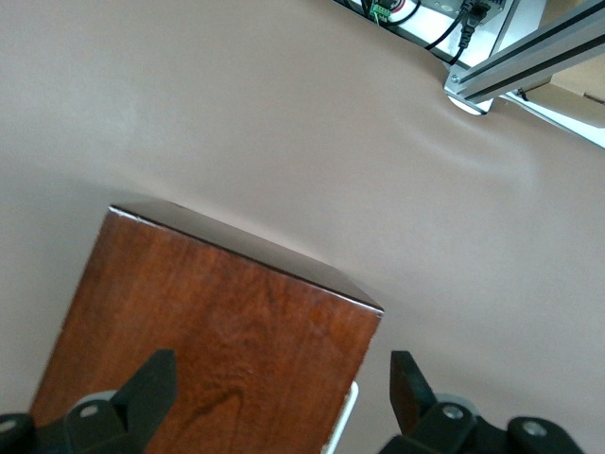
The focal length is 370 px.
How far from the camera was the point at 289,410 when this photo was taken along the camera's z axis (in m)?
0.338

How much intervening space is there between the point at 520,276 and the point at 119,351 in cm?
58.9

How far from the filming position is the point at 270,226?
20.85 inches

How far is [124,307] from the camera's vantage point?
1.011ft

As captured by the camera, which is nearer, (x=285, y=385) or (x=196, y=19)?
(x=285, y=385)

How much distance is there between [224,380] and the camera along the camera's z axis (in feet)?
1.071

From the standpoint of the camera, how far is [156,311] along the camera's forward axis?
312 millimetres

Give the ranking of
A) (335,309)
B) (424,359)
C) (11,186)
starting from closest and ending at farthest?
(335,309), (11,186), (424,359)

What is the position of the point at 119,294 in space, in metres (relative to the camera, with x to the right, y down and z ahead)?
(-0.156, 0.053, 0.307)

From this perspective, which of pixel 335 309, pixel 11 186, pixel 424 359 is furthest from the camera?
pixel 424 359

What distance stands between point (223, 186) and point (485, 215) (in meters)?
0.408

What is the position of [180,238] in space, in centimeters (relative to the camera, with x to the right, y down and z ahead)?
(-10.6, 0.6, 31.0)

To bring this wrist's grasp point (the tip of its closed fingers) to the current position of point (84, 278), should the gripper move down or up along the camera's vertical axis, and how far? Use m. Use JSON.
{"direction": "up", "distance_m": 0.023}

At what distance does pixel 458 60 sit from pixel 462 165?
158mm

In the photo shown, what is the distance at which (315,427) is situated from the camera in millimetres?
344

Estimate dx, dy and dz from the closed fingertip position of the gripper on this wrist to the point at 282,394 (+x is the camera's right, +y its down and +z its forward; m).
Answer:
(-0.011, 0.088, 0.171)

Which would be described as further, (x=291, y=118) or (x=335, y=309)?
(x=291, y=118)

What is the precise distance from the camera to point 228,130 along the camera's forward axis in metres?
0.510

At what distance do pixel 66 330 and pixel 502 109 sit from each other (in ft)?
2.074

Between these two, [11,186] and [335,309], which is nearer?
[335,309]

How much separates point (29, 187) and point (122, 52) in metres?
0.217

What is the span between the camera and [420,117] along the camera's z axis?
0.548m

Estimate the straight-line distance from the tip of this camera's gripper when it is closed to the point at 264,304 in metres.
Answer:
0.163

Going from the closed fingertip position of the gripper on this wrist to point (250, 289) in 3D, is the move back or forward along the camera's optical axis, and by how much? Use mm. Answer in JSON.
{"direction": "forward", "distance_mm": 158}

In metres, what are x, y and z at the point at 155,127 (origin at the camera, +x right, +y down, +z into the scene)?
(-0.204, -0.141, 0.496)

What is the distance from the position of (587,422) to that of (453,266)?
15.34 inches

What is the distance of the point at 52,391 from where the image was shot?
0.306m
